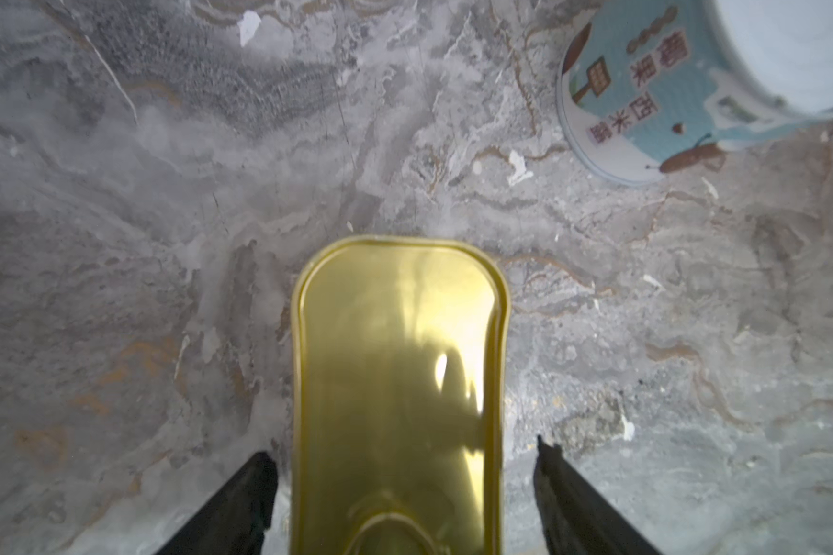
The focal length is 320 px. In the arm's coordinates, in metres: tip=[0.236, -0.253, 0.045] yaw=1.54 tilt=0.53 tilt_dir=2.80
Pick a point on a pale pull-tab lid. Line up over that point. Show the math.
Pale pull-tab lid: at (771, 28)
Going straight down, the gripper lands at: (383, 420)
Error right in the picture ≈ 0.097 m
Error up in the picture ≈ 0.113 m
Picture right, in the arm's axes = (cos(yaw), sin(yaw)) = (cos(1.54), sin(1.54)) = (0.031, 1.000)
Picture up, in the arm's axes = (-sin(yaw), cos(yaw)) = (-1.000, 0.031)
Move = error right × picture right + error up × picture up = 0.097 × (0.031, 1.000) + 0.113 × (-1.000, 0.031) = (-0.110, 0.101) m
New position = tip + move = (0.236, -0.253) + (-0.110, 0.101) = (0.126, -0.152) m
Distance to move = √((-0.110)² + 0.101²) = 0.149 m
Already lined up (within 0.02 m)? 0.149 ≥ 0.02, so no
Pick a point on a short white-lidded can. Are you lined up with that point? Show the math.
Short white-lidded can: at (697, 71)
Going straight down, the gripper lands at: (383, 420)
Error right in the picture ≈ 0.083 m
Error up in the picture ≈ 0.107 m
Picture right, in the arm's axes = (cos(yaw), sin(yaw)) = (cos(1.54), sin(1.54)) = (0.031, 1.000)
Picture up, in the arm's axes = (-sin(yaw), cos(yaw)) = (-1.000, 0.031)
Move = error right × picture right + error up × picture up = 0.083 × (0.031, 1.000) + 0.107 × (-1.000, 0.031) = (-0.104, 0.086) m
New position = tip + move = (0.236, -0.253) + (-0.104, 0.086) = (0.132, -0.167) m
Distance to move = √((-0.104)² + 0.086²) = 0.135 m
Lined up (within 0.02 m)? 0.135 ≥ 0.02, so no
